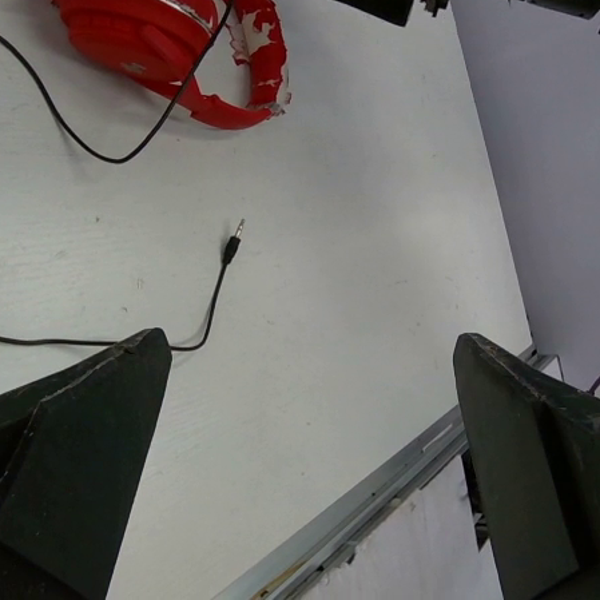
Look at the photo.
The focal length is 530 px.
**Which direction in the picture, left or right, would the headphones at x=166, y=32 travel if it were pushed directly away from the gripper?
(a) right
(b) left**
b

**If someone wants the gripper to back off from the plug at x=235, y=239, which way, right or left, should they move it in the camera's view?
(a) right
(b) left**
a

